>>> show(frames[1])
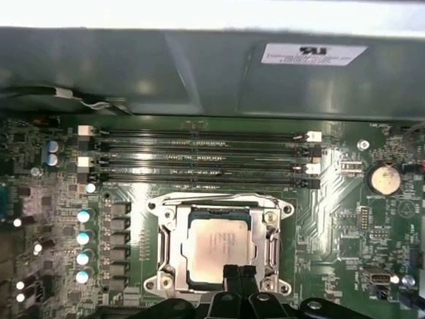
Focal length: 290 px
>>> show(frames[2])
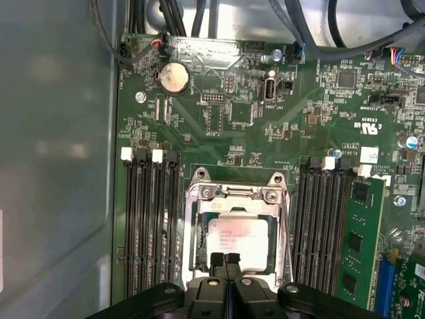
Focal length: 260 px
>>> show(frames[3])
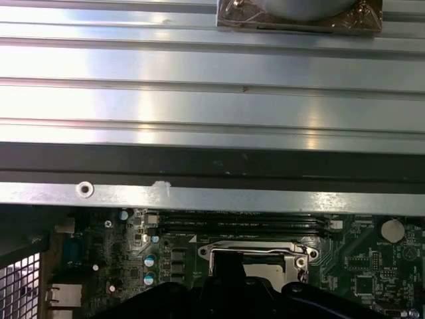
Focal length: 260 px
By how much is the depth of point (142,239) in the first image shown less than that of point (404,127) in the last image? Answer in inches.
2.2 inches
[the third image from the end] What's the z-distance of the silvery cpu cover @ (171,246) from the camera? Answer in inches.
7.8 inches
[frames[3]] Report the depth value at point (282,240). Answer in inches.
8.8 inches
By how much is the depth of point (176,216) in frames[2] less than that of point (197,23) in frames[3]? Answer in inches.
2.7 inches
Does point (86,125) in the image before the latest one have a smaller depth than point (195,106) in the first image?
yes
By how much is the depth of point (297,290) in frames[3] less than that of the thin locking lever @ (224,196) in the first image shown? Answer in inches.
3.7 inches
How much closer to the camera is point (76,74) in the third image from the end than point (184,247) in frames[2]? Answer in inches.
2.4 inches
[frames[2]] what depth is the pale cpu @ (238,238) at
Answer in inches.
7.3 inches
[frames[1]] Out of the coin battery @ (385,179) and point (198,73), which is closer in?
point (198,73)
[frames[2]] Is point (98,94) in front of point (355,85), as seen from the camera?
yes
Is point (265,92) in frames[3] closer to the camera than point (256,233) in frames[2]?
no
